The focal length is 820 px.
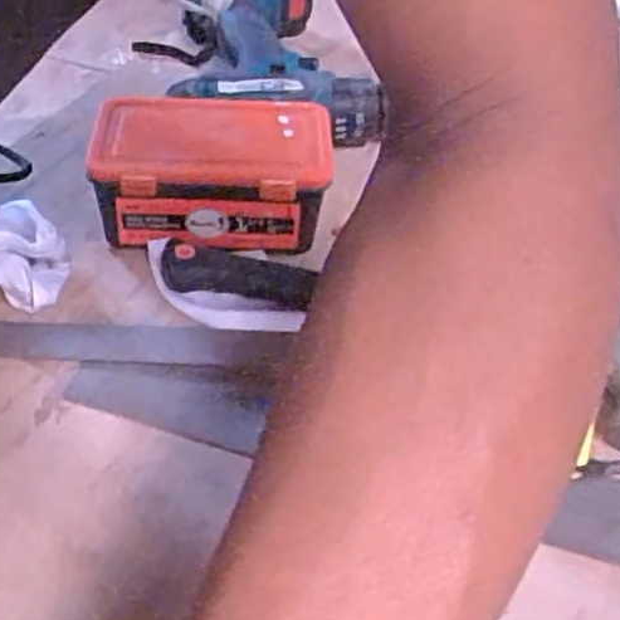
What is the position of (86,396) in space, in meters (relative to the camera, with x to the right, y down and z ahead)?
(-0.118, 0.044, 0.427)

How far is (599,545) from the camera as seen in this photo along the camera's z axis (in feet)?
1.32

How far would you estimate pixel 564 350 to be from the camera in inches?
8.47

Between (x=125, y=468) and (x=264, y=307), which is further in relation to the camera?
(x=264, y=307)

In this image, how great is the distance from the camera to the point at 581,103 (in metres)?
0.23

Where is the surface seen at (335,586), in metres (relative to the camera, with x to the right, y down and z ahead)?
(0.004, 0.059, 0.193)

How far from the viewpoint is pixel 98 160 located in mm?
459

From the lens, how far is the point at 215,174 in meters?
0.45

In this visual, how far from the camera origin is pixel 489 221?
0.22 m

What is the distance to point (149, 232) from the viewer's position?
1.599 feet

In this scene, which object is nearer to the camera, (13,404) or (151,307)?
(13,404)

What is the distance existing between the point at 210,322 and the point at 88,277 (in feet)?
0.27

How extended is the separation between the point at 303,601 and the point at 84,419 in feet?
0.83

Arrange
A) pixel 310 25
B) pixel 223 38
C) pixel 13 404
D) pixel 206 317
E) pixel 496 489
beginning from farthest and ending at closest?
pixel 310 25 → pixel 223 38 → pixel 206 317 → pixel 13 404 → pixel 496 489

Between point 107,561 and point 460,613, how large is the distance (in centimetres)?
22.0

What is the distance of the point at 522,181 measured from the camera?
0.728 ft

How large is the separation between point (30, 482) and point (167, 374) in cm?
8.7

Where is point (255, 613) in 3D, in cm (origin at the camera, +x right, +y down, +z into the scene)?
(-1.3, 6.4, 18.9)

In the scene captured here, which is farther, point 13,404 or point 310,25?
point 310,25

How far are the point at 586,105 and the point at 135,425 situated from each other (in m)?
0.27

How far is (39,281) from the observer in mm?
465

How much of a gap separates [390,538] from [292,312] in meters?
0.28

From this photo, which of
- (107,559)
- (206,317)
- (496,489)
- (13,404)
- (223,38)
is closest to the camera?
(496,489)
